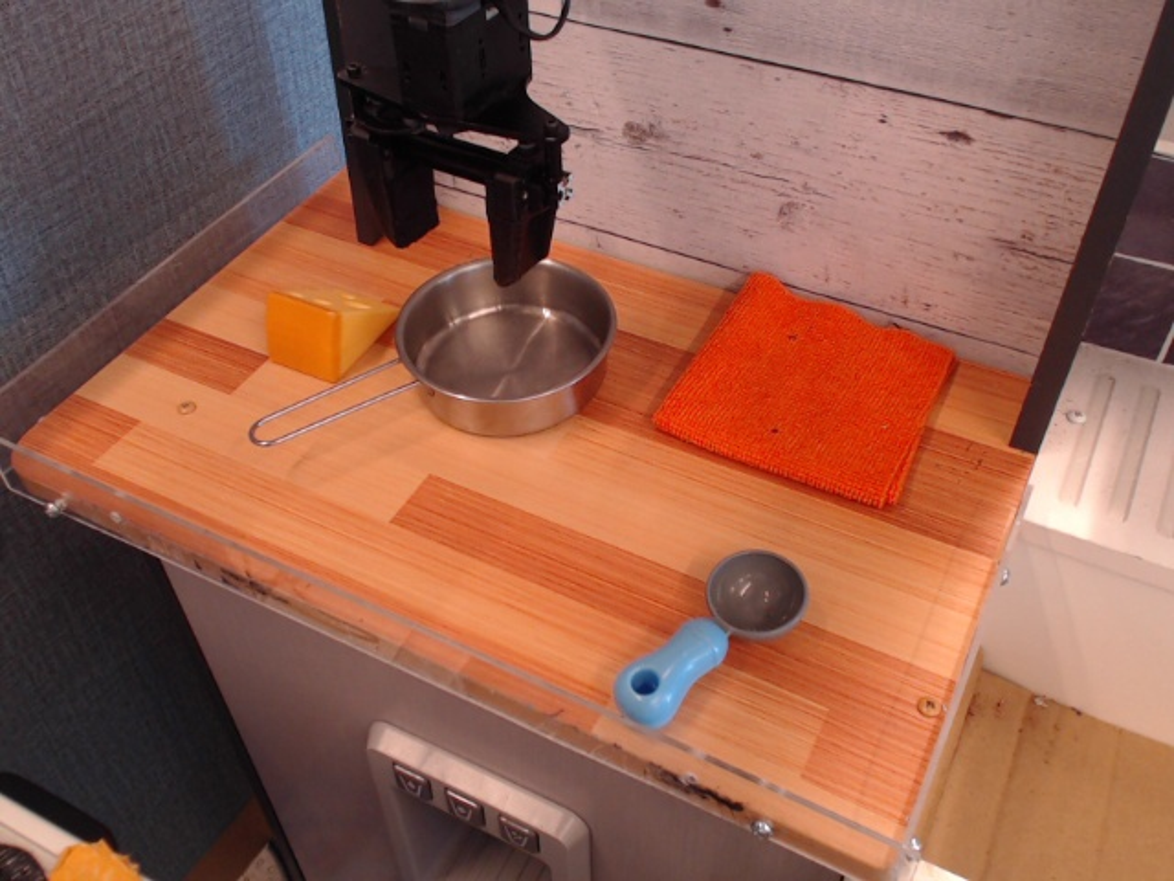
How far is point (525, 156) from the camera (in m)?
0.400
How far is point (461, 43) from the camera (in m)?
0.381
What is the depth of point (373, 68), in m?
0.430
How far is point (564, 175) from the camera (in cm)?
40.4
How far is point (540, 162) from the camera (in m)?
0.404
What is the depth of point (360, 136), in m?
0.428
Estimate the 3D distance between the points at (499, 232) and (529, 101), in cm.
4.8
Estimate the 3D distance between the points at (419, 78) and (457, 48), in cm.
2.2
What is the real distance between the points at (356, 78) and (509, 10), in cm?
6.8
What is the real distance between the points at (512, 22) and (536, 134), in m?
0.046
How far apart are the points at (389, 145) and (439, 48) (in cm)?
5.9
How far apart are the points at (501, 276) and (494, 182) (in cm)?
4.3
